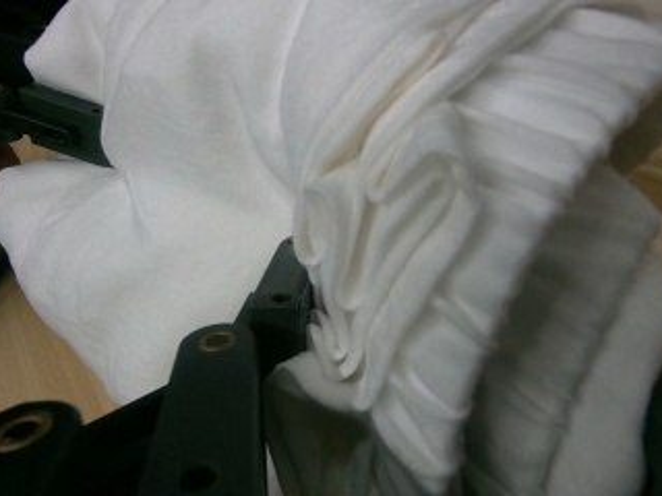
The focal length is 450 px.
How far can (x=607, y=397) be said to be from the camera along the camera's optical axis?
5.9cm

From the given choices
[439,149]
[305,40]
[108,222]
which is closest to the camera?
[439,149]

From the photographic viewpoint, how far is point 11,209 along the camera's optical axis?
17.5 cm

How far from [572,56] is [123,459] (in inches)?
3.28

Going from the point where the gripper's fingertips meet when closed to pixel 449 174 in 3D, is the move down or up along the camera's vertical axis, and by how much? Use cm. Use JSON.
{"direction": "up", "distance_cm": 1.8}

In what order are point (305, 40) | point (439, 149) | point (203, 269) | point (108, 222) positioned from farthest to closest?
point (108, 222) > point (203, 269) > point (305, 40) > point (439, 149)

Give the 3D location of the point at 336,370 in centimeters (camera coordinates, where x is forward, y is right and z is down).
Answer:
(7.3, 0.1, 2.0)

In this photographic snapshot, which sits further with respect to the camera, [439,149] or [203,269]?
[203,269]

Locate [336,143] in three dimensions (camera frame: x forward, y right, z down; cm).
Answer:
(7.1, 0.1, -1.6)

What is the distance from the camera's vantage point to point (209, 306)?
0.384 feet

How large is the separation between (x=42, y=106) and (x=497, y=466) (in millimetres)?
186

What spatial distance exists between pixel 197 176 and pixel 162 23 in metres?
0.039

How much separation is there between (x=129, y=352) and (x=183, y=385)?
0.073m

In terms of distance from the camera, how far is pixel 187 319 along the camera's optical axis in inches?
4.70

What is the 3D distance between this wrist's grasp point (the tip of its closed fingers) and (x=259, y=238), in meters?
0.037

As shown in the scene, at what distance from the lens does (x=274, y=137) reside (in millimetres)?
97

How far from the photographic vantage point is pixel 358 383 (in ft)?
0.231

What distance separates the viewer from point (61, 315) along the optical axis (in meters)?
0.148

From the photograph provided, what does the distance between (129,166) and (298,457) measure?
0.110m

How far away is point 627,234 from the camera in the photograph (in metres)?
0.061

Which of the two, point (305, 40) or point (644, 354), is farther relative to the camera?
point (305, 40)

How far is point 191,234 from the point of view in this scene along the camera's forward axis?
5.00 inches

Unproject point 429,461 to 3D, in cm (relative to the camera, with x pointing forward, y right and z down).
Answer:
(5.9, 1.3, 2.8)

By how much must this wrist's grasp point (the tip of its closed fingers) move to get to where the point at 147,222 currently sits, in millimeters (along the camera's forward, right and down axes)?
(24, -70, -16)

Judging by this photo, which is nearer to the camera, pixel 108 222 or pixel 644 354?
pixel 644 354

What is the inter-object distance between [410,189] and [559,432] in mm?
39

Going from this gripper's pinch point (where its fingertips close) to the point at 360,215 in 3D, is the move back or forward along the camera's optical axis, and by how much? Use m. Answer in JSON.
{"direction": "back", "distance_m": 0.045}
